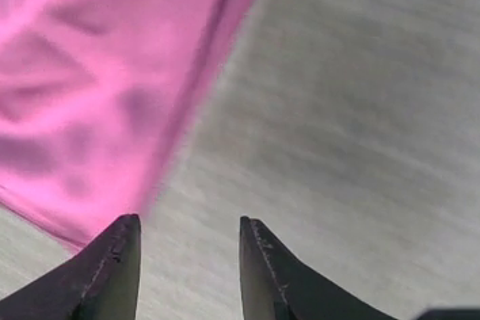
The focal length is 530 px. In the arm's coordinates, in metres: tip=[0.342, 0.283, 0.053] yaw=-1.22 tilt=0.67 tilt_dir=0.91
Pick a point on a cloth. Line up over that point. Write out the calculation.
Cloth: at (27, 4)
Going straight down, the gripper lands at: (229, 189)
Offset right in the image ≈ -0.073 m
Offset up in the image ≈ 0.060 m
Image right, in the arm's axes = (cos(yaw), sin(yaw)) = (cos(-1.22), sin(-1.22)) = (0.344, -0.939)
Image up, in the arm's axes = (-sin(yaw), cos(yaw)) = (0.939, 0.344)
Move = offset right × image right + offset up × image up = -0.073 × (0.344, -0.939) + 0.060 × (0.939, 0.344) = (0.031, 0.089) m
Target = tip + move = (0.342, 0.283) + (0.031, 0.089) = (0.373, 0.372) m
Length of the move = √(0.031² + 0.089²) = 0.094 m
Lined up before moving (within 0.02 m)? 0.094 ≥ 0.02, so no
